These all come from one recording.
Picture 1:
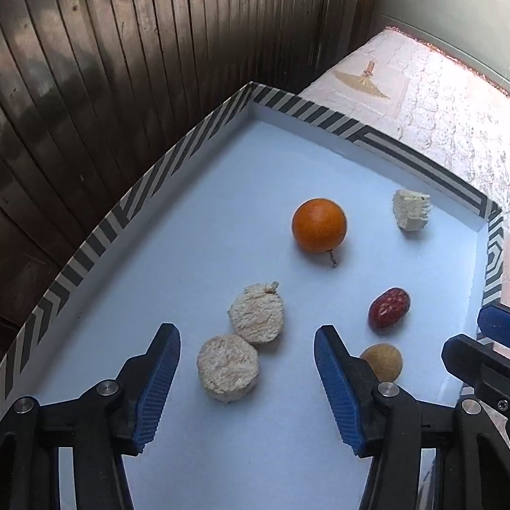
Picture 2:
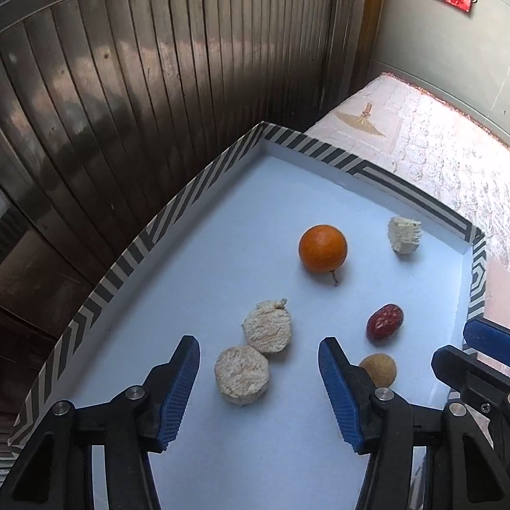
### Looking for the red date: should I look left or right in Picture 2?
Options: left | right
right

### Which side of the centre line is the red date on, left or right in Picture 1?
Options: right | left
right

